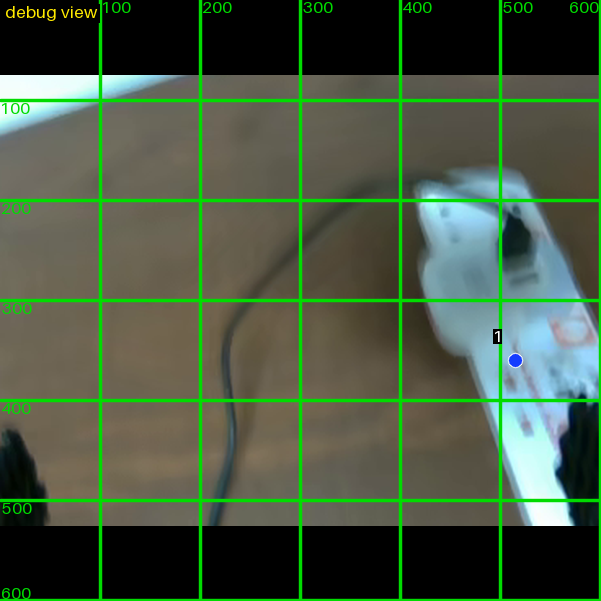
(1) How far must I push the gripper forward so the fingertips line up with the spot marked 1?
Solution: 156 mm
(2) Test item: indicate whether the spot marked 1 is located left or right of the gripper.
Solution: Right
